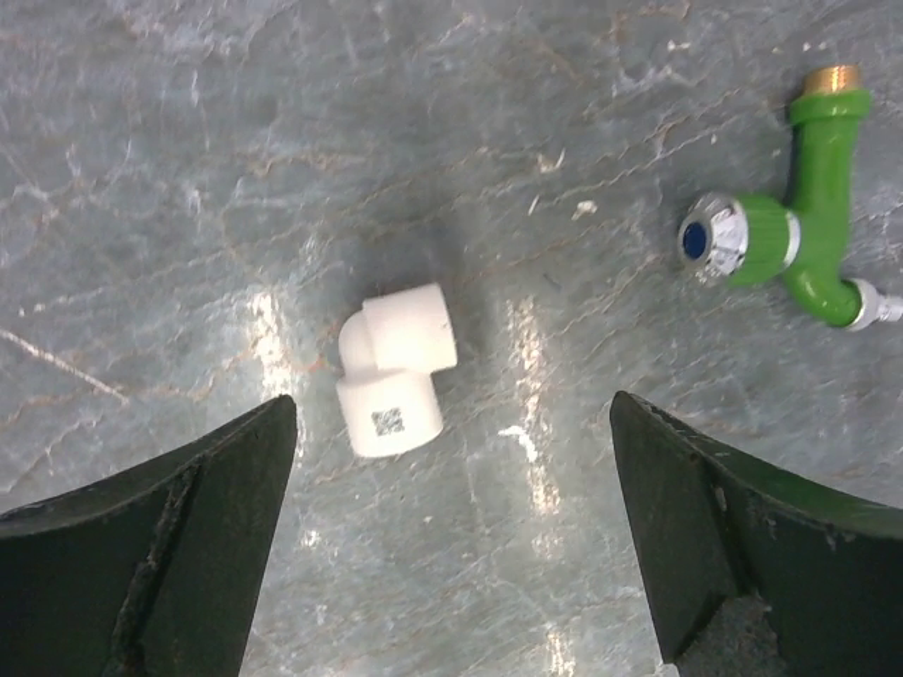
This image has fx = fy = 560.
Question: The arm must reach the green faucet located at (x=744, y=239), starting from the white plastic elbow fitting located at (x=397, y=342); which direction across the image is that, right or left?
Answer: right

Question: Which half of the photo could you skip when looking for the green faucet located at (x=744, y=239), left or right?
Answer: left

